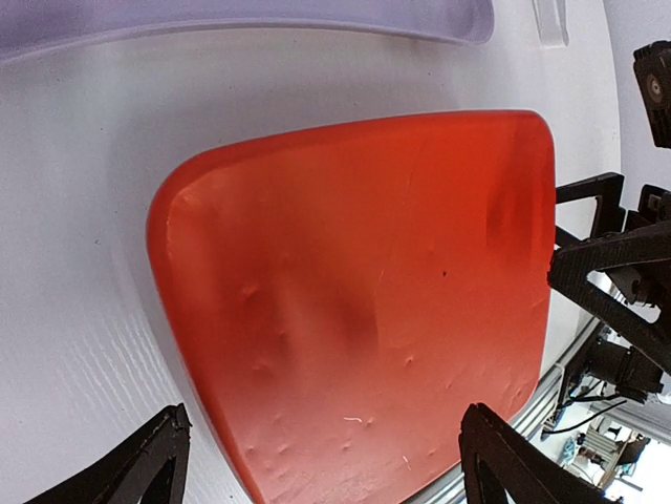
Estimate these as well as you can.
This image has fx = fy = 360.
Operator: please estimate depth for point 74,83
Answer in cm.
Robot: 10.4 centimetres
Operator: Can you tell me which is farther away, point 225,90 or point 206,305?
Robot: point 225,90
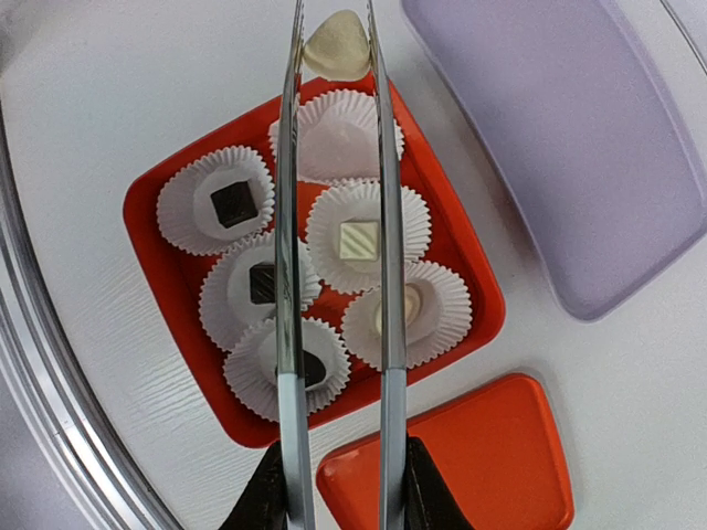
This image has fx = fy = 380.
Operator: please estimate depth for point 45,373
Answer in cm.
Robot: 25.7 centimetres
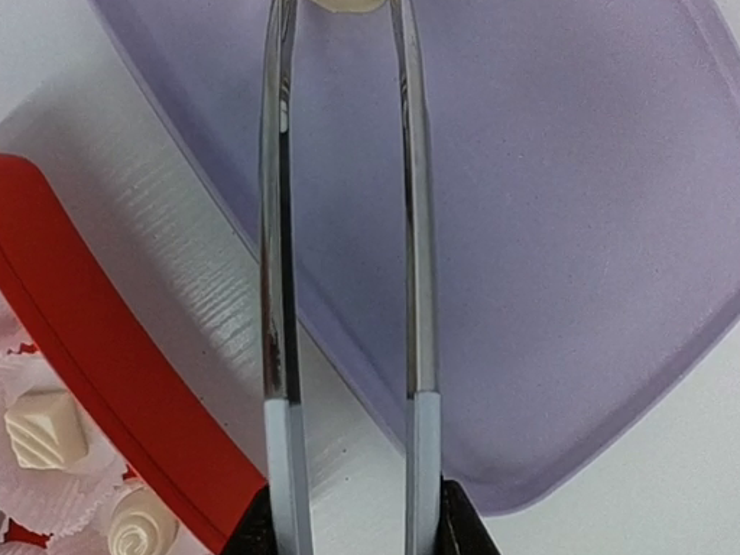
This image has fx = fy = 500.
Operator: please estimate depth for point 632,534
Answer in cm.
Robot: 20.8 centimetres
